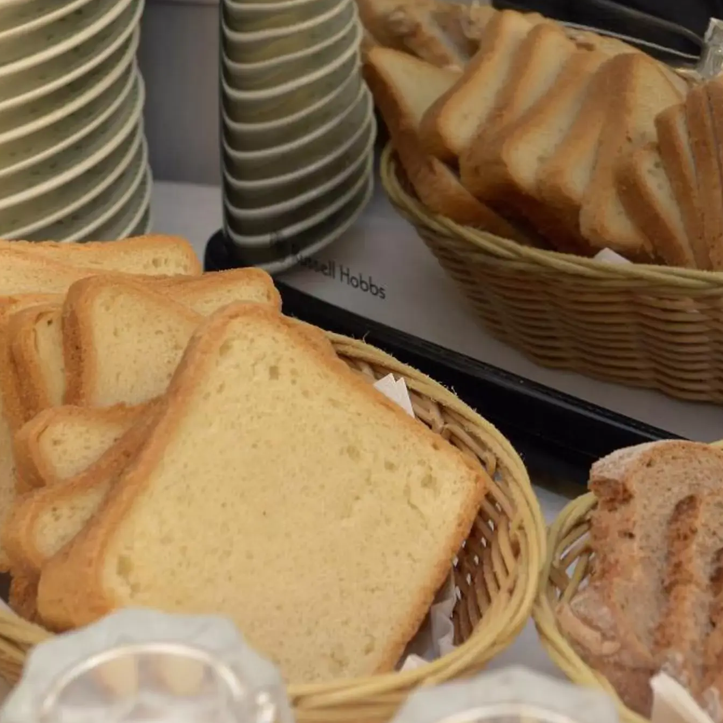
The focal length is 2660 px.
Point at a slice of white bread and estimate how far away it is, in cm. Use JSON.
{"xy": [299, 468], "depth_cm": 82.9}
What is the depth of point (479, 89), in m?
0.902
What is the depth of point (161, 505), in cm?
80.2
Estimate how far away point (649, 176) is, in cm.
86.9
